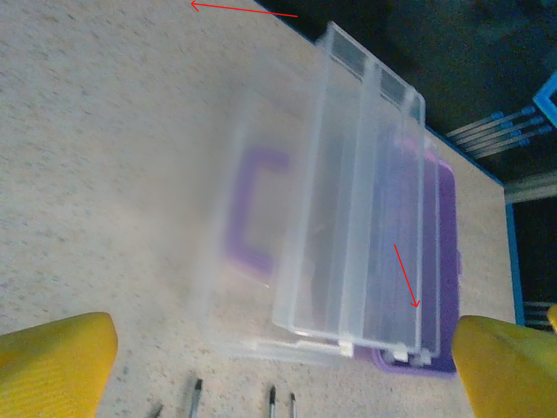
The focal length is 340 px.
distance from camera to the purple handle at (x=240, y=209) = 13.0 inches
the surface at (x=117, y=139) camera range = 10.8 inches
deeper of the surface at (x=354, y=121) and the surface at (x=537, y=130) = the surface at (x=537, y=130)
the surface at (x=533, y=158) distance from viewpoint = 26.8 inches
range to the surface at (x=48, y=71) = 10.0 inches
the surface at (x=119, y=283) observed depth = 10.1 inches
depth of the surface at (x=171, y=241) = 11.2 inches
